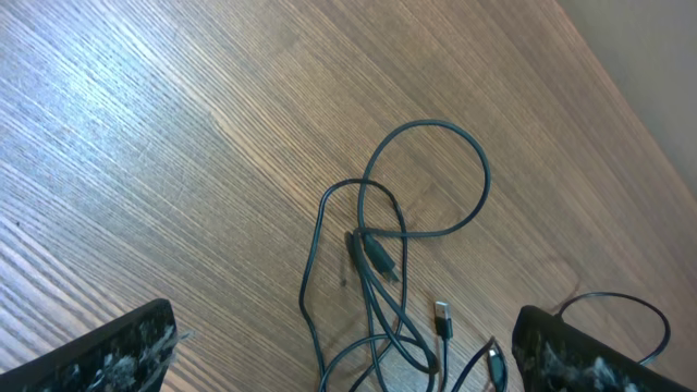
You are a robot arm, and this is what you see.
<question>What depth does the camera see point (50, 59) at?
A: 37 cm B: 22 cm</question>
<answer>B</answer>
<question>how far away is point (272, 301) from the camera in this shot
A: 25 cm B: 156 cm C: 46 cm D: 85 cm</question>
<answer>A</answer>
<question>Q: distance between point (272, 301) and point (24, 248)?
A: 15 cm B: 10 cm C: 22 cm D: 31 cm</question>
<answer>A</answer>
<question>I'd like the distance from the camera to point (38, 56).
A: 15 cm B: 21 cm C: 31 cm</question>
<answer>B</answer>
